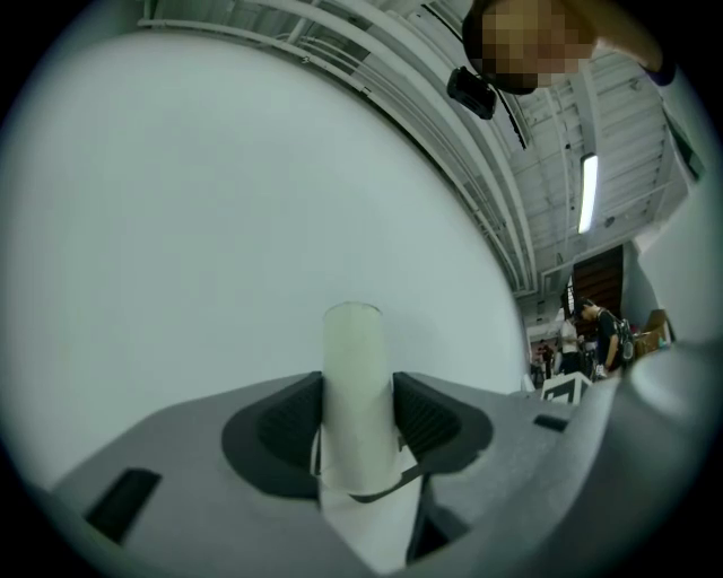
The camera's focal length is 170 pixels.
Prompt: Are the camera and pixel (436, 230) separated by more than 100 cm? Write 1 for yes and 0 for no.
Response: 0

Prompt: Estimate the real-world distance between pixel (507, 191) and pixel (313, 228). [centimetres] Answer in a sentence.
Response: The vector from pixel (507, 191) to pixel (313, 228) has a length of 206.2 cm.

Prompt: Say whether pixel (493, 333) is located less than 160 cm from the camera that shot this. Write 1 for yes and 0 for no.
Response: 1

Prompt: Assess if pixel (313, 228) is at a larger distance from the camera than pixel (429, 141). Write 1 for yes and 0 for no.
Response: 0

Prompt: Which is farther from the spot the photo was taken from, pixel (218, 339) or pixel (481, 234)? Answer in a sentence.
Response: Measured from the camera, the farther of pixel (218, 339) and pixel (481, 234) is pixel (481, 234).

